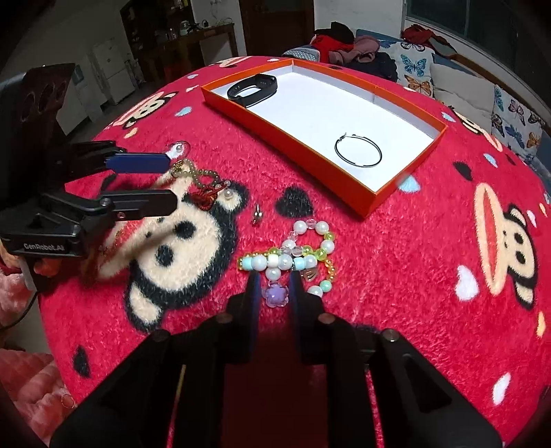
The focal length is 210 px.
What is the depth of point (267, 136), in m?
0.196
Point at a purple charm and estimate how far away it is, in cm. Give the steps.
Pixel: (276, 294)
Edge pixels: (274, 282), (275, 307)
Size in pixels = √((275 − 274)² + (307 − 282)²) = 25 px
True size ≈ 1.6 cm
Depth = focal length × true size ÷ size in pixels = 210 × 1.6 ÷ 25 = 13.4 cm
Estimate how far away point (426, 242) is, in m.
0.138
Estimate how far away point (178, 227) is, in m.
0.158
